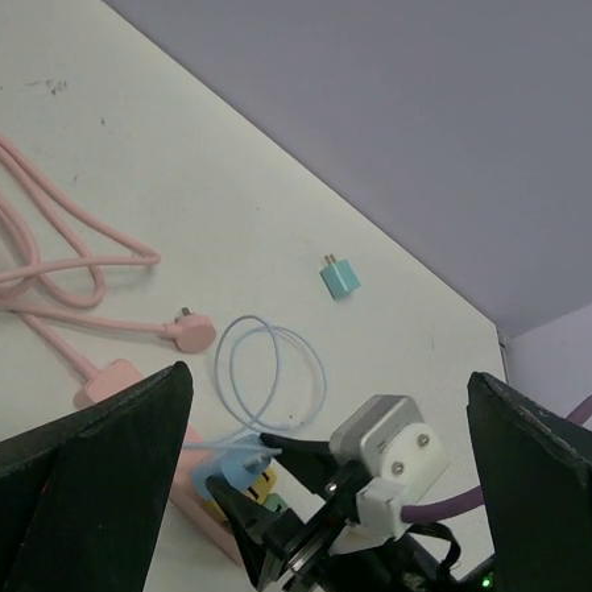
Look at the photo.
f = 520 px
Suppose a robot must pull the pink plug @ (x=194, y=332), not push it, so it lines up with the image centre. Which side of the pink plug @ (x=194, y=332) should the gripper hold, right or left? Right.
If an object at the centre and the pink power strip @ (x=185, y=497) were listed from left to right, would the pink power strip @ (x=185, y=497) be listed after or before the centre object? Before.
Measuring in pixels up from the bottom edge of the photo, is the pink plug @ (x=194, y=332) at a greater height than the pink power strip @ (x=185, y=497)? Yes.
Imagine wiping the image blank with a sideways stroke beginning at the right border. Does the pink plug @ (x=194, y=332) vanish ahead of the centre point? No.
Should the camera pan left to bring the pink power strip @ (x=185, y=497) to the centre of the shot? Yes.
